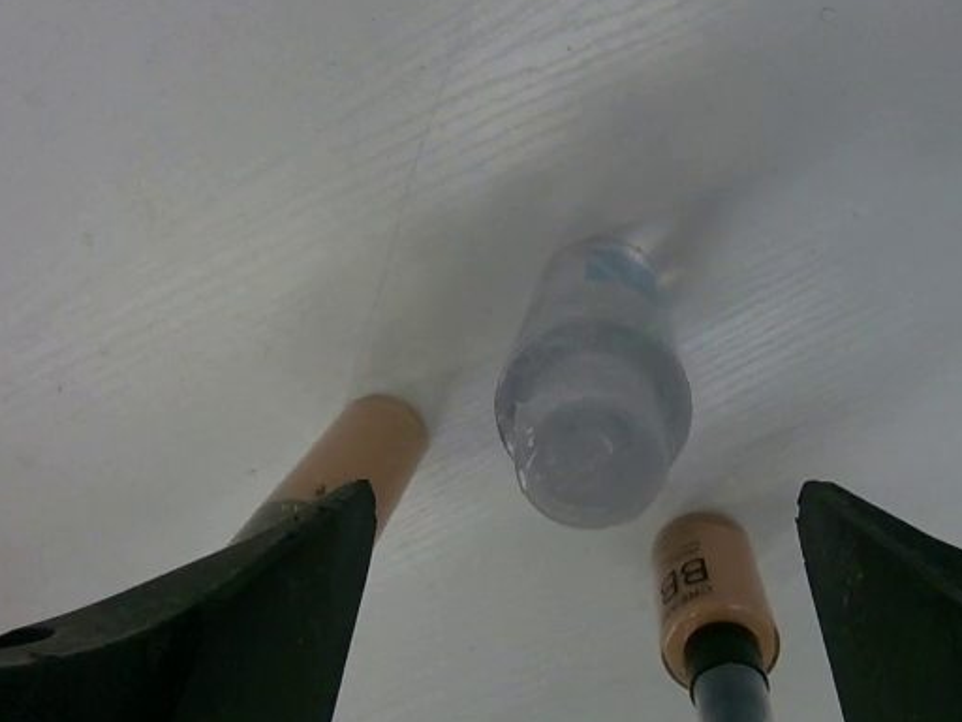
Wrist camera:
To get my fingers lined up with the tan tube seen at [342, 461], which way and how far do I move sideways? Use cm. Left 6.8 cm.
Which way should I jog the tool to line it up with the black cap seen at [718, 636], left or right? Right.
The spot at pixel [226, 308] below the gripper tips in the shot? No.
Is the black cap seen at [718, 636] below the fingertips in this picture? Yes.
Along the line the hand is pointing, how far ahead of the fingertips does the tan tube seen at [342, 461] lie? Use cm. 4.2 cm.
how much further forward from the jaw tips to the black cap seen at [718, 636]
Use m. 0.006 m.
